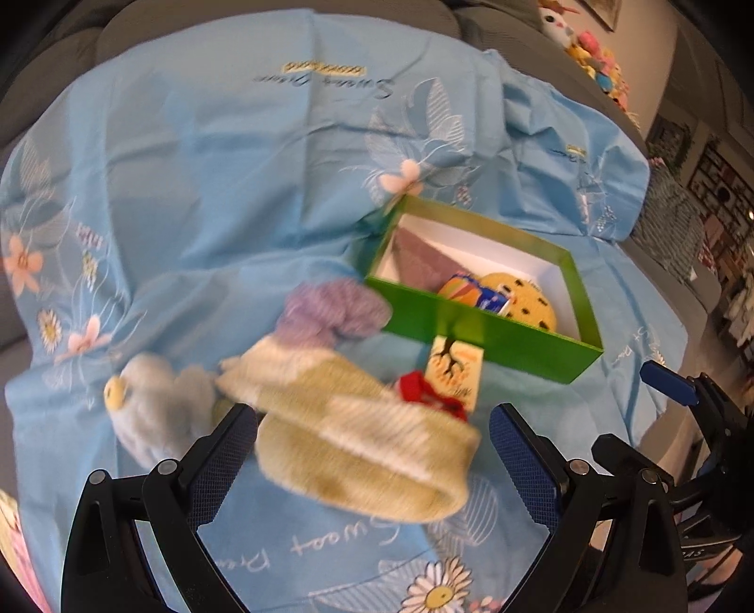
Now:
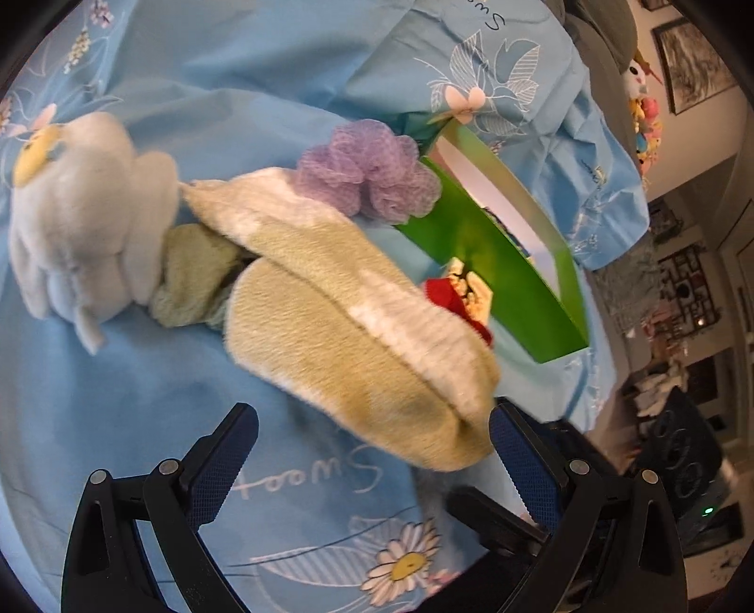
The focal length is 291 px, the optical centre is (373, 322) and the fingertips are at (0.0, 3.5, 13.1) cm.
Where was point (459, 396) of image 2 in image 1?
[408, 472]
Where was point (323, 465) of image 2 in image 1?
[352, 528]
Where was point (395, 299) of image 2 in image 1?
[356, 414]
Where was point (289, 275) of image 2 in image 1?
[281, 422]
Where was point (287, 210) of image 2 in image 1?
[279, 371]
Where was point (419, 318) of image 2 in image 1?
[376, 422]
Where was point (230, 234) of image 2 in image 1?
[247, 403]
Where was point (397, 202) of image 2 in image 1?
[360, 325]
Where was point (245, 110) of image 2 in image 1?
[237, 283]
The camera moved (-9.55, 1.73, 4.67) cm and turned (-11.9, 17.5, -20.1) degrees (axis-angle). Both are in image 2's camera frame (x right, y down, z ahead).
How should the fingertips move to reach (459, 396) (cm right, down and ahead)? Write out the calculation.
In image 1: (408, 472)
Lens distortion: noticeable, but triangulation still works here
Corrected for the turn = (408, 472) rotated by (11.9, -17.5, 20.1) degrees = (279, 394)
Parallax in x = 279 - 459 = -180 px
Pixels from centre = 279 - 373 = -94 px
Depth = (focal length · move right - pixels from centre · move ahead) / parallax = (291 · (-9.55) - (-94) · 4.67) / (-180) = (-2779.05 - (-438.98)) / (-180) = -2340.07 / (-180) = 13.0 cm
Right of the camera ≈ 4.1 cm
Down from the camera ≈ 3.5 cm
Offset = (right, down, depth) - fingertips = (4.1, 3.5, 13.0) - (0.0, 3.5, 13.1) = (4.1, 0.0, -0.1) cm
Would the fingertips close on that exact spot? maybe
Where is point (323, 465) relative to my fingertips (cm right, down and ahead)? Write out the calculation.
In image 1: (352, 528)
Lens distortion: too large to triangulate
Depth by eye ≈ 14.7 cm
Right of the camera ≈ -2.8 cm
Down from the camera ≈ 8.0 cm
Offset = (right, down, depth) - fingertips = (-2.8, 8.0, 14.7) - (0.0, 3.5, 13.1) = (-2.8, 4.5, 1.6) cm
Would the fingertips close on that exact spot? no
